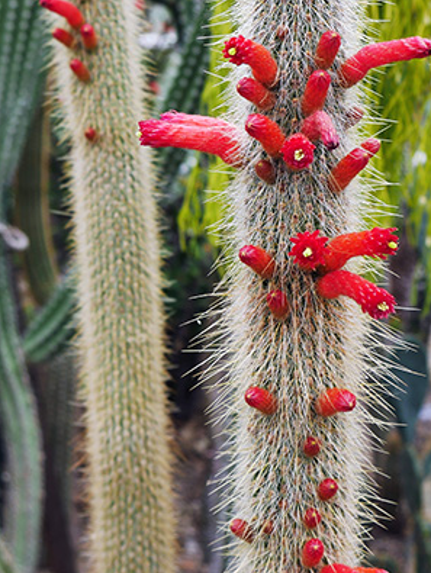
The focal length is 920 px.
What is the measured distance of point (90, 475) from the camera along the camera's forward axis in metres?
1.11

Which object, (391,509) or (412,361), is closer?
(412,361)

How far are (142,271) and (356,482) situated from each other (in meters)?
0.42

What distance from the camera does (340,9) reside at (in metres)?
0.58

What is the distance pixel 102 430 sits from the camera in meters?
1.04

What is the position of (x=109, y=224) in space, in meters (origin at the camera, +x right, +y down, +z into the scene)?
(-0.11, -0.07, 0.98)

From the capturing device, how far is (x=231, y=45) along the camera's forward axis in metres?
0.52

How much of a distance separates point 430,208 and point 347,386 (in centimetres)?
59

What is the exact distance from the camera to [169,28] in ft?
6.77

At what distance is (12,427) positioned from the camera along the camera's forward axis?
1757 millimetres

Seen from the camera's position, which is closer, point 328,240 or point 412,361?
point 328,240

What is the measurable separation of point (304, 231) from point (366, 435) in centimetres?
19

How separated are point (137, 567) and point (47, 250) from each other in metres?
1.05

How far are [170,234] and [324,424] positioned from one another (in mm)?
1252

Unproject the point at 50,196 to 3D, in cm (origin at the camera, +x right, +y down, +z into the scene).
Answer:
(-40, -22, 223)

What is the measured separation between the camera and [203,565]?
7.22 feet

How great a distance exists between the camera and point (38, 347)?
68.0 inches

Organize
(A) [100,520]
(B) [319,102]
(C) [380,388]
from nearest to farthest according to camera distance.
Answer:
(B) [319,102]
(C) [380,388]
(A) [100,520]

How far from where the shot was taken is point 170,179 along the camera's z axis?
155 centimetres

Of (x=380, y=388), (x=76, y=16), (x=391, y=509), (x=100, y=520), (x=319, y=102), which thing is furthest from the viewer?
(x=391, y=509)

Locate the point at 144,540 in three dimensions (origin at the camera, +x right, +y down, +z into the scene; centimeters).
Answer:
(-8, 29, 109)

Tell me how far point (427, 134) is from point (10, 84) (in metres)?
0.87

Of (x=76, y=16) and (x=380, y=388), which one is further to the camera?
(x=76, y=16)
